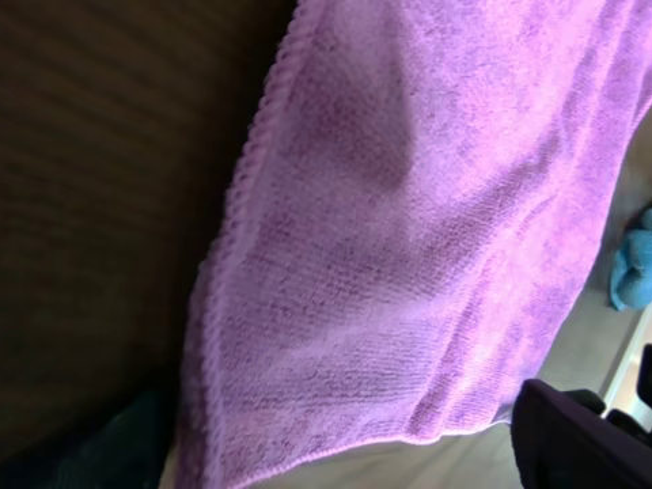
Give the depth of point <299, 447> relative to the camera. 5.3 inches or so.
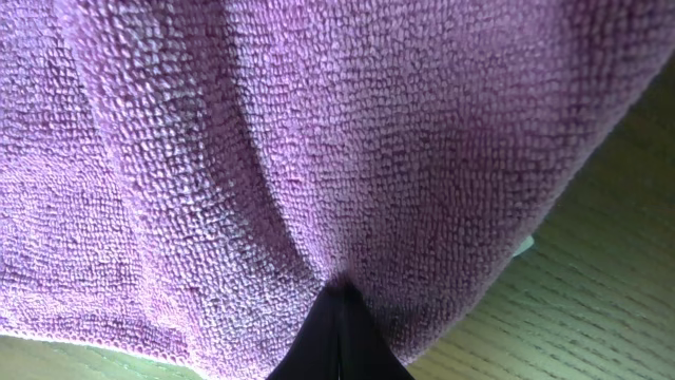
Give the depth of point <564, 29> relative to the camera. 2.5 inches or so.
